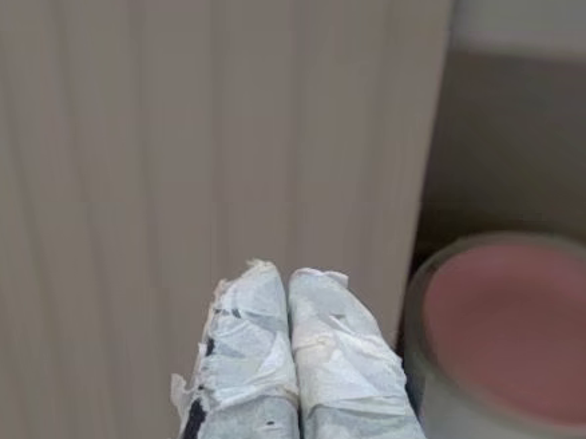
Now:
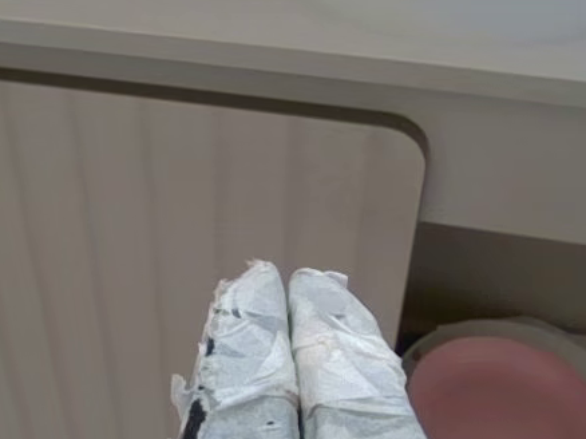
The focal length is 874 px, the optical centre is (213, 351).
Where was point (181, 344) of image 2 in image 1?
[173, 214]
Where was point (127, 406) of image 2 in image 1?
[114, 298]
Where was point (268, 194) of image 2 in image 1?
[273, 6]
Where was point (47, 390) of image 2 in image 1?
[24, 283]
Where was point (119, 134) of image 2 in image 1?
out of view
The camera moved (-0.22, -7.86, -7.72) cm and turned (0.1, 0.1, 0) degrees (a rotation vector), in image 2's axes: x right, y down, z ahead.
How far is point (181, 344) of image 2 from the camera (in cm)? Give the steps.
In image 1: (173, 214)
Lens distortion: small
Without the rotation = (173, 214) rotated by (-0.1, -0.1, 0) degrees = (171, 216)
Parallax in y = 216 - 344 = -128 px
Pixels from centre = 216 - 351 = -135 px
Depth = (focal length × move down - pixels from centre × move ahead) / parallax = (874 × (-7.86) - (-135) × (-7.72)) / (-128) = (-6869.64 - 1042.2) / (-128) = -7911.84 / (-128) = 61.8 cm
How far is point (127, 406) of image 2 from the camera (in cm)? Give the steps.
In image 1: (114, 298)
Lens distortion: small
Without the rotation = (114, 298) rotated by (-0.1, -0.1, 0) degrees = (112, 300)
Parallax in y = 300 - 406 = -106 px
Pixels from centre = 300 - 351 = -51 px
Depth = (focal length × move down - pixels from centre × move ahead) / parallax = (874 × (-7.86) - (-51) × (-7.72)) / (-106) = (-6869.64 - 393.72) / (-106) = -7263.36 / (-106) = 68.5 cm
